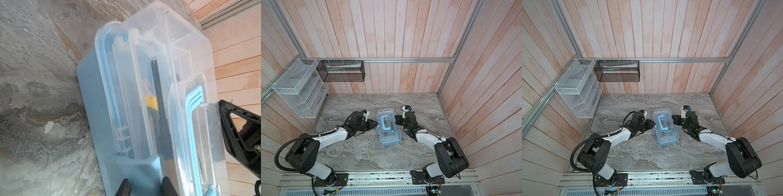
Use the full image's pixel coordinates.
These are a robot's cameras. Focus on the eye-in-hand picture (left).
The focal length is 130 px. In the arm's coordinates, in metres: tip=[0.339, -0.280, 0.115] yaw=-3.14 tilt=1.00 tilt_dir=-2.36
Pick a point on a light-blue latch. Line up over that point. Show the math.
Light-blue latch: at (134, 167)
Where the gripper would land: (144, 185)
Gap right in the image ≈ -0.010 m
Gap up in the image ≈ 0.014 m
Image right, in the arm's axes = (cos(yaw), sin(yaw)) = (cos(-3.14), sin(-3.14)) = (-1.000, -0.002)
Image up, in the arm's axes = (-sin(yaw), cos(yaw)) = (0.002, -1.000)
Move = gap right × image right + gap up × image up = -0.010 × (-1.000, -0.002) + 0.014 × (0.002, -1.000) = (0.010, -0.014) m
Target = tip + move = (0.339, -0.280) + (0.010, -0.014) = (0.349, -0.294) m
Distance to move = √(0.010² + (-0.014)²) = 0.017 m
Already lined up (within 0.02 m)? 0.017 < 0.02, so yes
